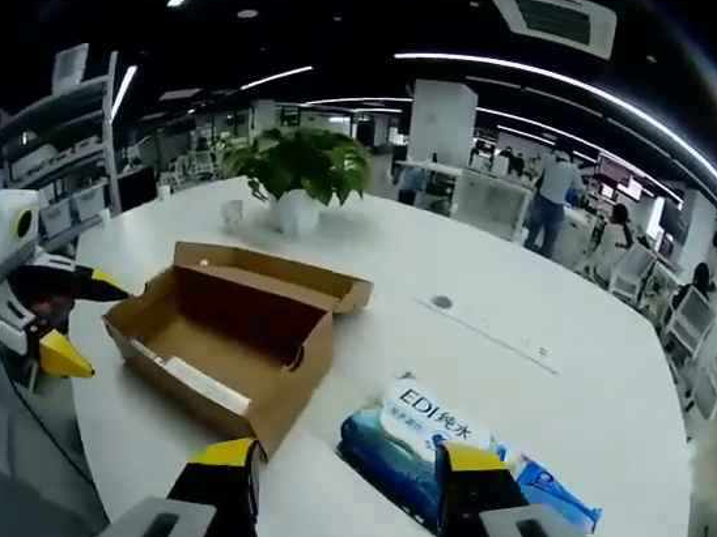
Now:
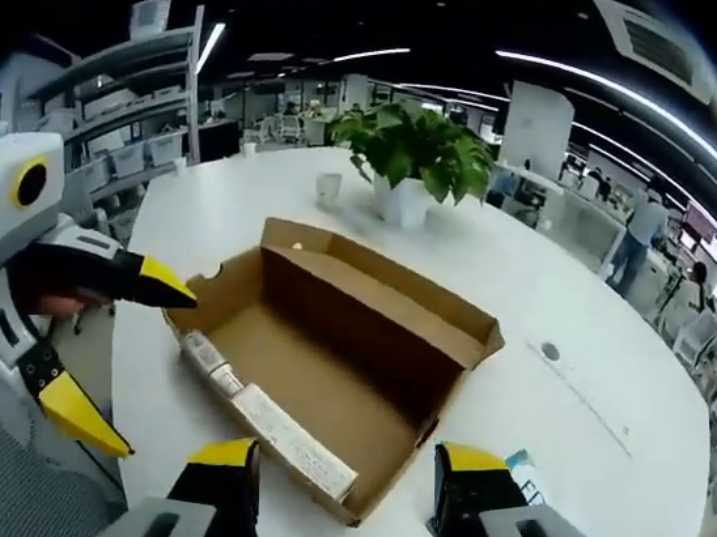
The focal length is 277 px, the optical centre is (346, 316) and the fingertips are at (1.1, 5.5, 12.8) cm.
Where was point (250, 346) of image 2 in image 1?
[179, 350]
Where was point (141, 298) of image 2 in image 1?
[94, 296]
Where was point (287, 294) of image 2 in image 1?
[198, 299]
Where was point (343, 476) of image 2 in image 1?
[238, 404]
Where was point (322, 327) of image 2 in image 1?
[228, 318]
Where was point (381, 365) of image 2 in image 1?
[273, 333]
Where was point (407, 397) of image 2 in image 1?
[292, 349]
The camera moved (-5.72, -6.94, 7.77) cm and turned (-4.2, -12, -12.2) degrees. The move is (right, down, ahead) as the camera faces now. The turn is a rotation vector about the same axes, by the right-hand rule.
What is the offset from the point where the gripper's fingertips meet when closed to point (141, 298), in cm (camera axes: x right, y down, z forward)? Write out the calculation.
In image 1: (94, 296)
Lens distortion: too large to triangulate
Depth ≈ 14.8 cm
Right of the camera ≈ -13.6 cm
Down from the camera ≈ -1.2 cm
From the fingertips = (right, down, depth) − fingertips = (-13.6, -1.2, 14.8) − (1.1, 5.5, 12.8) = (-14.7, -6.7, 2.0) cm
Between the fingers? no
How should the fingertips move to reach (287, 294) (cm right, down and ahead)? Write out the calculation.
In image 1: (198, 299)
Lens distortion: too large to triangulate
Depth ≈ 34.9 cm
Right of the camera ≈ -7.6 cm
Down from the camera ≈ -2.8 cm
From the fingertips = (right, down, depth) − fingertips = (-7.6, -2.8, 34.9) − (1.1, 5.5, 12.8) = (-8.7, -8.3, 22.1) cm
Between the fingers? no
